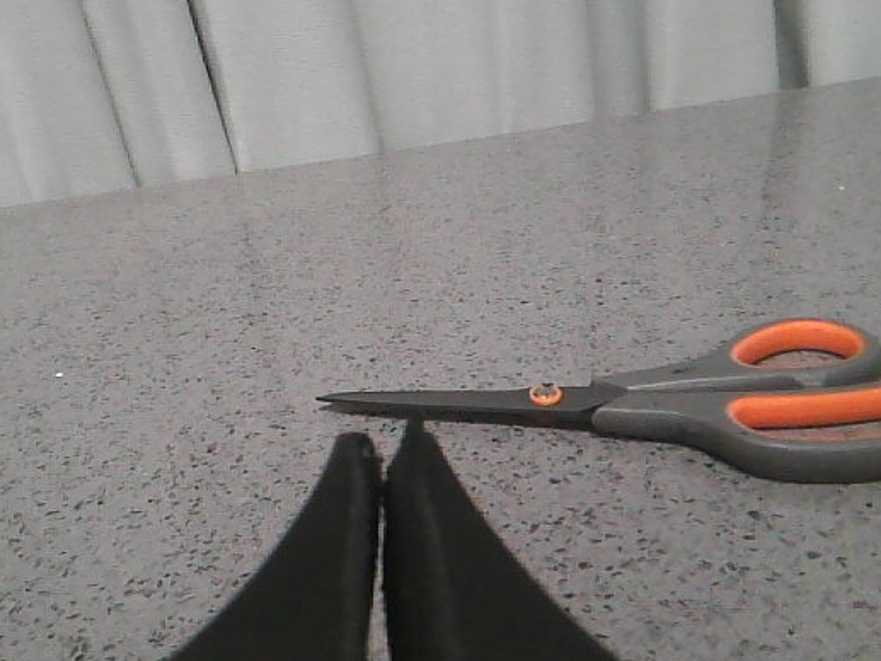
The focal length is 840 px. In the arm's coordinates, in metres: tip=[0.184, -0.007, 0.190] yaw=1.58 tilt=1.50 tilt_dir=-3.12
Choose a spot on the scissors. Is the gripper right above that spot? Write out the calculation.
Scissors: pixel (656, 402)
Spot straight below the gripper: below the picture
Offset right in the picture ≈ 0.075 m
Offset up in the picture ≈ 0.124 m
Picture right, in the arm's axes = (cos(yaw), sin(yaw)) = (cos(1.58), sin(1.58)) = (-0.009, 1.000)
Picture up, in the arm's axes = (-sin(yaw), cos(yaw)) = (-1.000, -0.009)
Move = offset right × picture right + offset up × picture up = 0.075 × (-0.009, 1.000) + 0.124 × (-1.000, -0.009) = (-0.125, 0.074) m
Target = tip + move = (0.184, -0.007) + (-0.125, 0.074) = (0.059, 0.067) m
Distance to move = √((-0.125)² + 0.074²) = 0.145 m
Lined up (within 0.02 m)? 0.145 ≥ 0.02, so no
